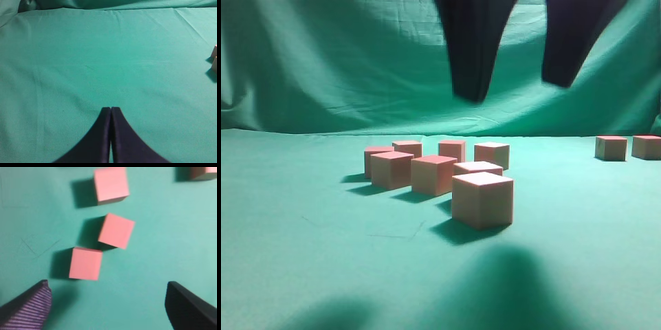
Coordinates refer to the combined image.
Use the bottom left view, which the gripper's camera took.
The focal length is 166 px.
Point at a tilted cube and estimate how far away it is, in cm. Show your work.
Location: (116, 230)
Edges: (111, 245), (121, 216)
Size in pixels = sqrt((121 - 111)^2 + (245 - 216)^2) = 31 px
True size ≈ 3.1 cm
Distance from the camera = focal length * true size / size in pixels = 166 * 3.1 / 31 = 16.6 cm
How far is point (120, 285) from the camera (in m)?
0.208
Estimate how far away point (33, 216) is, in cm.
18.8
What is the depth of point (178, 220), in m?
0.208
